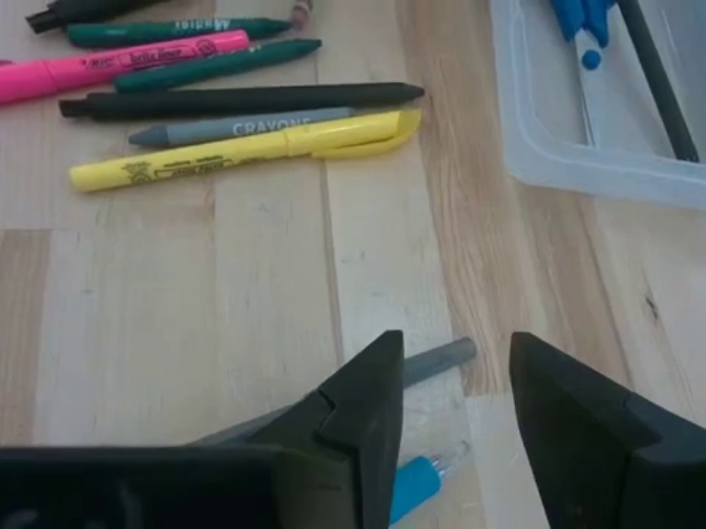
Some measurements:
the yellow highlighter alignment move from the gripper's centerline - 7.8 centimeters left, 3.3 centimeters up.
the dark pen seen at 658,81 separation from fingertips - 22.8 centimeters.
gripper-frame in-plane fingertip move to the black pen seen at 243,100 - 8.2 centimeters left, 5.1 centimeters up.
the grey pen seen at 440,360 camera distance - 18.0 centimeters.
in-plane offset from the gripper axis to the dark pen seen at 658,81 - 12.2 centimeters right, 6.0 centimeters up.
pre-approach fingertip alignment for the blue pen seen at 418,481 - 0.9 centimeters left, 6.5 centimeters down.
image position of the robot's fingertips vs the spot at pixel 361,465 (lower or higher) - Higher.
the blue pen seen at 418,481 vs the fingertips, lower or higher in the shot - Lower.
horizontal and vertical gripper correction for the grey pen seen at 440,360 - 0.1 centimeters left, 4.0 centimeters down.
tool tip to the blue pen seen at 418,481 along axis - 2.7 centimeters.
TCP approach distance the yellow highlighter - 9.4 centimeters.
